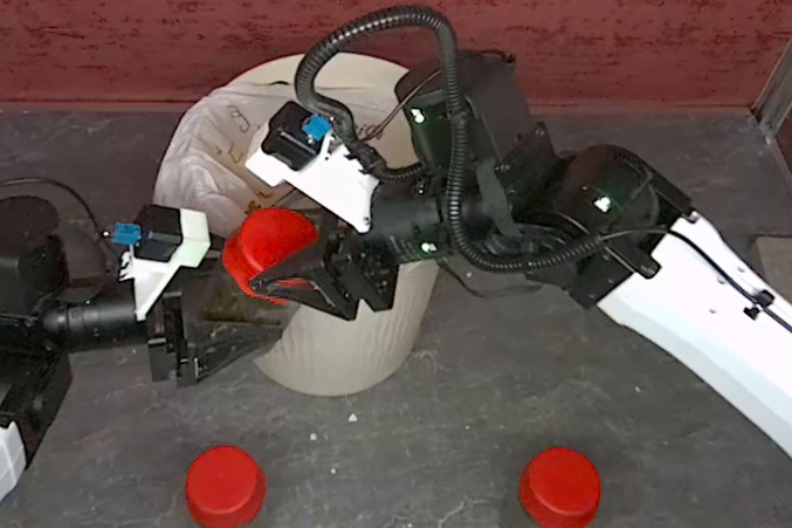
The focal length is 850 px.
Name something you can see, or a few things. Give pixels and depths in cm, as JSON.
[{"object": "right red lid jar", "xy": [563, 487], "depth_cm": 77.0}, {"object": "left red lid jar", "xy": [227, 488], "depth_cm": 76.0}]
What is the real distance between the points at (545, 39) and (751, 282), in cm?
75.6
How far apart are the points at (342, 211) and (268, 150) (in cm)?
6.3
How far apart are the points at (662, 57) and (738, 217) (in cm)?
24.4
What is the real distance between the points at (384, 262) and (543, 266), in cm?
14.5
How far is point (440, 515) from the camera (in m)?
0.87
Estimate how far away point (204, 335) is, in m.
0.62
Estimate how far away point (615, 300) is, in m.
0.47
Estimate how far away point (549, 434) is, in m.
0.93
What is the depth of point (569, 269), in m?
0.46
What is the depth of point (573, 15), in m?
1.13
